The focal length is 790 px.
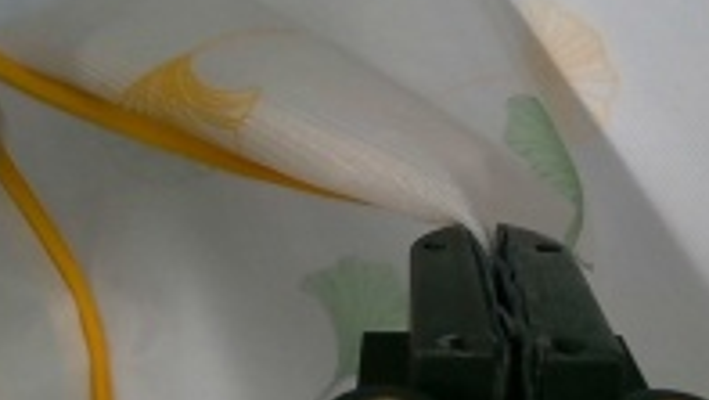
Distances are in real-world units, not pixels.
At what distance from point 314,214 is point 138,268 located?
6.0cm

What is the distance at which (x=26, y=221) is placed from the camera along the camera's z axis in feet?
0.893

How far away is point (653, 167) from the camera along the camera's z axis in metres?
0.220

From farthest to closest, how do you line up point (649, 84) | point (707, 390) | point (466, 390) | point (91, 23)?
point (91, 23), point (649, 84), point (707, 390), point (466, 390)

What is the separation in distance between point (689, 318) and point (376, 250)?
9.0 centimetres

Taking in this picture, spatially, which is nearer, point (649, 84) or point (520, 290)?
point (520, 290)

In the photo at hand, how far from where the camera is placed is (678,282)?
0.204 m

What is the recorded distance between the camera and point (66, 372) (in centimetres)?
24.5

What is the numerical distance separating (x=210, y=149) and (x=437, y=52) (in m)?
0.081

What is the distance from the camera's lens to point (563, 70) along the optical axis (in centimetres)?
24.1

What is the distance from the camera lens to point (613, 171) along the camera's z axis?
0.223 m

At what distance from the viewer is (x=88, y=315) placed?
0.250m

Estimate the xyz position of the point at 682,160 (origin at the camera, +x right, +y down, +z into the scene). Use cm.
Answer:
(9.4, -1.1, 21.8)

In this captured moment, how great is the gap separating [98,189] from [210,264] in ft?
0.177

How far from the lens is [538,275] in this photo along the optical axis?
0.092 meters

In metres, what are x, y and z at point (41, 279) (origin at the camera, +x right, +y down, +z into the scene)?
(-0.102, 0.026, 0.262)

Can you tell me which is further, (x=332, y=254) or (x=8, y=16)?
(x=8, y=16)

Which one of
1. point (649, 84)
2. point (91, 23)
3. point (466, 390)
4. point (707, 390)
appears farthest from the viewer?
point (91, 23)

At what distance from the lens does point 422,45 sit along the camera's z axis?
10.17 inches

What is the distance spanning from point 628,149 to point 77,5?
213 millimetres

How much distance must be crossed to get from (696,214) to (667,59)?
52 mm

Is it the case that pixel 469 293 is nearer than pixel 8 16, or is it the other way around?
pixel 469 293

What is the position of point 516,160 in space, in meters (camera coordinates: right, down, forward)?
(0.049, -0.012, 0.232)
